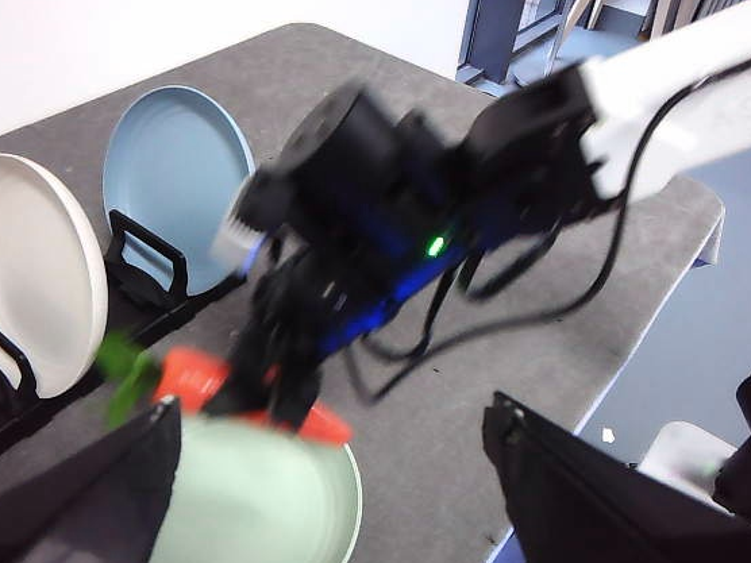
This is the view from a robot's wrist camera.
[request] What distance lies between the carrot at (x=192, y=377) and the tips of the gripper?
[reply] roughly 25.4 cm
[request] How far does the green plate at (x=258, y=533) sit to either side of the jaws?
[reply] left: 5.8 cm
[request] What vertical jog, in the gripper frame, puts the fingertips in line with the green plate at (x=258, y=533)?
[reply] down: 26.3 cm
[request] How far must the end effector move forward until its tips are level with the green plate at (x=258, y=533)?
[reply] roughly 25.6 cm
